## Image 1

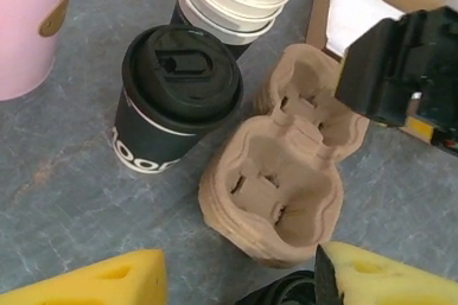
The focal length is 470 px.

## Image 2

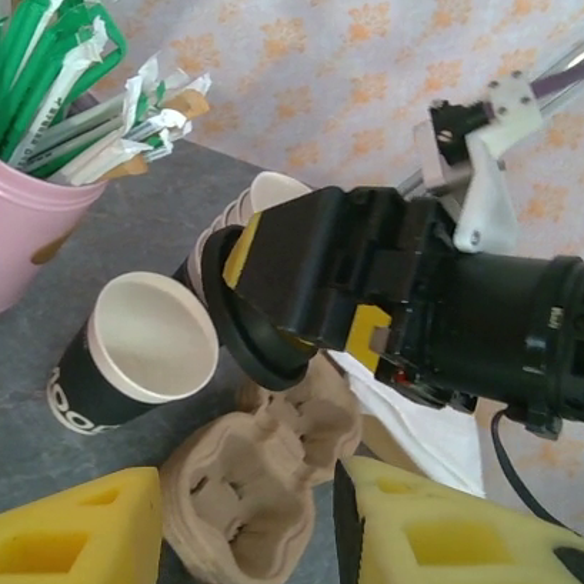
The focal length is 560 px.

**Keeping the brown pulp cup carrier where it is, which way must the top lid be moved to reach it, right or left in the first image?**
right

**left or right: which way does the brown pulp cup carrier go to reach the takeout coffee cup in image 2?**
left

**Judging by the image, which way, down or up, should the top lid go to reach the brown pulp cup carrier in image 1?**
down

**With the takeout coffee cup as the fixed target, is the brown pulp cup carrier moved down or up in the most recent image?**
up

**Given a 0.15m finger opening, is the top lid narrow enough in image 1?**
yes

